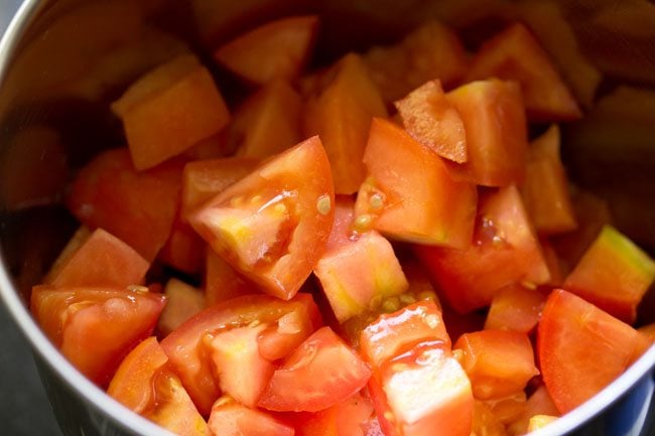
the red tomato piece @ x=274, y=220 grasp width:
24 mm
